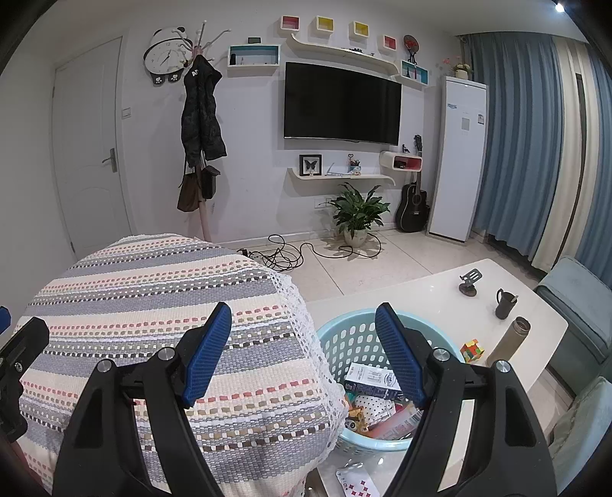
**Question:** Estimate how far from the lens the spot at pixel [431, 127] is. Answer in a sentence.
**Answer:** Its depth is about 2.05m.

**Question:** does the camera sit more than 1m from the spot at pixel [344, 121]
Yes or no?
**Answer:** Yes

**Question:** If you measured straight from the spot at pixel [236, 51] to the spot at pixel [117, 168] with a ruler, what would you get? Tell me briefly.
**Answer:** Roughly 1.30m.

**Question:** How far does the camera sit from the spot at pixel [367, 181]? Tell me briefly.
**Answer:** 2.09m, roughly.

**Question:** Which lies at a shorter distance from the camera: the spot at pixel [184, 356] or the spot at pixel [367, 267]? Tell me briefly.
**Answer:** The spot at pixel [184, 356], it seems.

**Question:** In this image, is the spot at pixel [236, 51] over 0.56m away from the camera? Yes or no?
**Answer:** Yes

